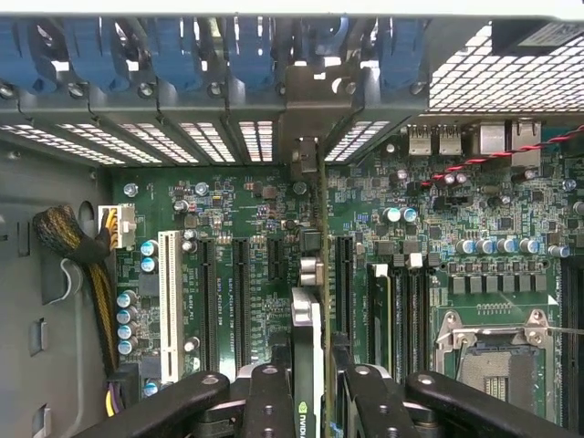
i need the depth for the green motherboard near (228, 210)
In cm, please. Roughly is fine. approximately 21 cm
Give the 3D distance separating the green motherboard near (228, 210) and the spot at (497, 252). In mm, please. approximately 168 mm
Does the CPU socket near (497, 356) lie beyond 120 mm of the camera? yes
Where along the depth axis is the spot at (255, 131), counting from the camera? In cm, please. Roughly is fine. approximately 14 cm
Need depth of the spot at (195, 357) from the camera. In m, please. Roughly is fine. approximately 0.21 m
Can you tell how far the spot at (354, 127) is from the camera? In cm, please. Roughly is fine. approximately 13 cm
